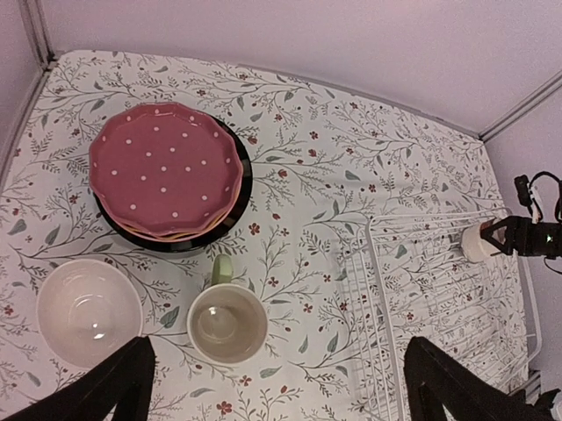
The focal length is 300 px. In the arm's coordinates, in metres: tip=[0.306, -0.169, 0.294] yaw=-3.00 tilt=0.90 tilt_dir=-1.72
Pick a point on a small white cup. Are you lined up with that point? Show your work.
Small white cup: pixel (226, 316)
Going straight down, the gripper lands at: (208, 335)
Offset right in the picture ≈ 0.020 m
Offset up in the picture ≈ 0.021 m
Picture right, in the arm's axes = (cos(yaw), sin(yaw)) = (cos(-3.00), sin(-3.00)) = (-0.990, -0.141)
Picture up, in the arm's axes = (-sin(yaw), cos(yaw)) = (0.141, -0.990)
Move = offset right × picture right + offset up × picture up = 0.020 × (-0.990, -0.141) + 0.021 × (0.141, -0.990) = (-0.017, -0.024) m
Goal = tip + move = (0.306, -0.169) + (-0.017, -0.024) = (0.289, -0.193) m
Distance to move = √((-0.017)² + (-0.024)²) = 0.029 m
Lined up (within 0.02 m)? 0.029 ≥ 0.02, so no
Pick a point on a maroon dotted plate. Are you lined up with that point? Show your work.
Maroon dotted plate: pixel (167, 166)
Going straight down, the gripper lands at: (208, 335)
Offset right in the picture ≈ -0.065 m
Offset up in the picture ≈ 0.199 m
Picture right, in the arm's axes = (cos(yaw), sin(yaw)) = (cos(-3.00), sin(-3.00)) = (-0.990, -0.141)
Picture up, in the arm's axes = (-sin(yaw), cos(yaw)) = (0.141, -0.990)
Move = offset right × picture right + offset up × picture up = -0.065 × (-0.990, -0.141) + 0.199 × (0.141, -0.990) = (0.092, -0.188) m
Goal = tip + move = (0.306, -0.169) + (0.092, -0.188) = (0.398, -0.357) m
Distance to move = √(0.092² + (-0.188)²) = 0.209 m
Lined up (within 0.02 m)? 0.209 ≥ 0.02, so no
